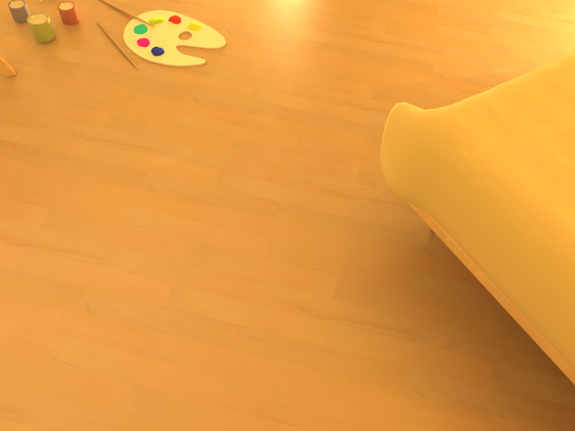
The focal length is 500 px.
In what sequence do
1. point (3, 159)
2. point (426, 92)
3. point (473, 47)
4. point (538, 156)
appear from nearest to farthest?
1. point (538, 156)
2. point (3, 159)
3. point (426, 92)
4. point (473, 47)

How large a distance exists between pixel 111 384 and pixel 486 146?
0.95 metres

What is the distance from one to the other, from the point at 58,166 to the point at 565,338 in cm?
134

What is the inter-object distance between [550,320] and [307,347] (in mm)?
524

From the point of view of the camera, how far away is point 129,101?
1622mm

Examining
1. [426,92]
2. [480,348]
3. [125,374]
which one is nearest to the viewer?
[125,374]

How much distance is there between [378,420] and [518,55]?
1.51 meters

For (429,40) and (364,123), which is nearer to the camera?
(364,123)

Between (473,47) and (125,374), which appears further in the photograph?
(473,47)

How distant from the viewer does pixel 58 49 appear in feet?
5.74

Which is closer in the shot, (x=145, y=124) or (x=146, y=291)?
(x=146, y=291)

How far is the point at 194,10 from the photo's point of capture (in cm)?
194

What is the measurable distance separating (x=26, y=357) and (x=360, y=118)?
1.18 meters

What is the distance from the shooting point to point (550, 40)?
199 centimetres

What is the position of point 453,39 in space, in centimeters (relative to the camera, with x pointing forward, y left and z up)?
(195, -65, 69)

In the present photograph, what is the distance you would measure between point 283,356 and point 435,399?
1.17 feet

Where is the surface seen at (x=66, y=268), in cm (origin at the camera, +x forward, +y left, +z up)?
(126, 56, -13)

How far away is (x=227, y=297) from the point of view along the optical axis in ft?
4.07

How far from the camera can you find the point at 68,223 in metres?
1.33

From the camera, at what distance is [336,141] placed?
62.3 inches

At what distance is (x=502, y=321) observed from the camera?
1.26 meters

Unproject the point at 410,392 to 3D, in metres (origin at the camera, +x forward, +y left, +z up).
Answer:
(1.14, -0.28, -0.40)

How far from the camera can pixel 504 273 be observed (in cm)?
97
